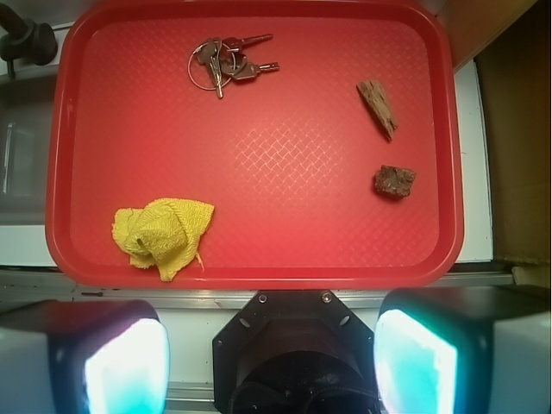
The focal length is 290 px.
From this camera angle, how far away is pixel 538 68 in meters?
0.218

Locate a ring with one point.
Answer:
(222,60)

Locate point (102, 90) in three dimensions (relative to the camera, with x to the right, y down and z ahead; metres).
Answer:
(-0.176, -0.134, 0.302)

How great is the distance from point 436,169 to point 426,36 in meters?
0.150

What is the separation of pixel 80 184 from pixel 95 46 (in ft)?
0.525

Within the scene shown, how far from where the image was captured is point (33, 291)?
29.5 cm

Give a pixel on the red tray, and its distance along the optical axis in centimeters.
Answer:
(285,250), 28.6 centimeters

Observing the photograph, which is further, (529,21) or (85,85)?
(85,85)

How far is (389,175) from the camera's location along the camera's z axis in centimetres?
28.0

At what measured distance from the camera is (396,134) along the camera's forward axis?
0.293 m

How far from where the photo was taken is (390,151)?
29.2cm

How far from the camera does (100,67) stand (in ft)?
0.998

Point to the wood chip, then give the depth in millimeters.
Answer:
(379, 107), 285 millimeters

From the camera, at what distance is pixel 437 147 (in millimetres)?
289

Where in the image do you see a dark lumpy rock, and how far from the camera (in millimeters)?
(394, 181), 279 millimeters

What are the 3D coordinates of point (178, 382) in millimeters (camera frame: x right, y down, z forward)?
(-85, 175, 281)

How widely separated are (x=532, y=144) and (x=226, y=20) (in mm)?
335

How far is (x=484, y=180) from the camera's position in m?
0.292

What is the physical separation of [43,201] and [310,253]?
0.299m

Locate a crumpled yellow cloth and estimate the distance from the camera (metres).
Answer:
(162,234), 0.249 metres
